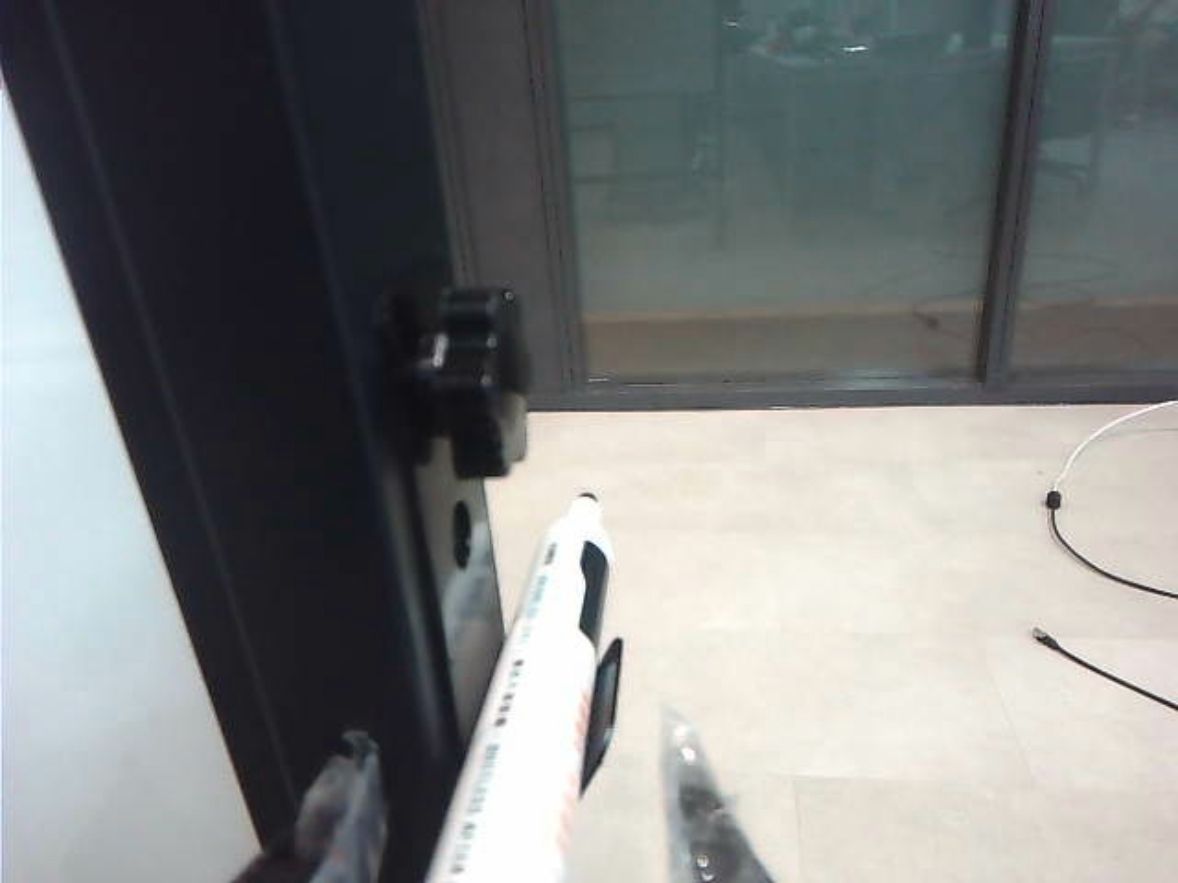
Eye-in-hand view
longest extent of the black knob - 0.021 metres
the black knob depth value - 0.090 metres
